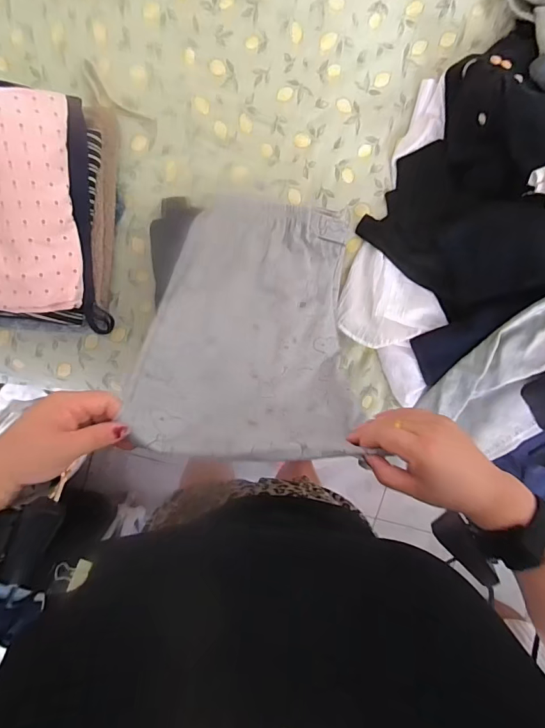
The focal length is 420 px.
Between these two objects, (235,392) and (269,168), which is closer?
(235,392)

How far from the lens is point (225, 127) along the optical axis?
68.0cm

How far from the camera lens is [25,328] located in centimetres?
66.8

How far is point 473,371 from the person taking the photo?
66.5cm

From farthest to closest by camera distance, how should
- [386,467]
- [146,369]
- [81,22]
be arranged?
[81,22]
[146,369]
[386,467]

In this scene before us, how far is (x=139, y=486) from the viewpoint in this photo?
4.225ft

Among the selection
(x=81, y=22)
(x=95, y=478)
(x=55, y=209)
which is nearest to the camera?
(x=55, y=209)

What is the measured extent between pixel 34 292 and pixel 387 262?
1.743 ft

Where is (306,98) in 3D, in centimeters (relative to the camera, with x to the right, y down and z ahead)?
(5.5, -42.6, 68.1)

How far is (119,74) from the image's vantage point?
66.4cm

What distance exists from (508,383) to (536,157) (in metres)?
0.32

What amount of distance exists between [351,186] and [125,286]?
1.352 ft

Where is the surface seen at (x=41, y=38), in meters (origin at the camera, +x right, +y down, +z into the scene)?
(-0.354, -0.500, 0.652)

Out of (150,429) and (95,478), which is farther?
(95,478)

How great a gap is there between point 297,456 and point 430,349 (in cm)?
39.1

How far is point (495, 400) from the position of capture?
677 mm

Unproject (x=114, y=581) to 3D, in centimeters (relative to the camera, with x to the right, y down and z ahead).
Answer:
(-18.0, 24.8, 48.1)

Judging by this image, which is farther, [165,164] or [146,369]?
[165,164]

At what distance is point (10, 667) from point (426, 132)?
34.21 inches

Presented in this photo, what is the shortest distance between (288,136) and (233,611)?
0.68 m

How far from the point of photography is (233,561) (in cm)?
49.8

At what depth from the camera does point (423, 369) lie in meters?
0.71

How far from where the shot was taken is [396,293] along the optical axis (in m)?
0.70
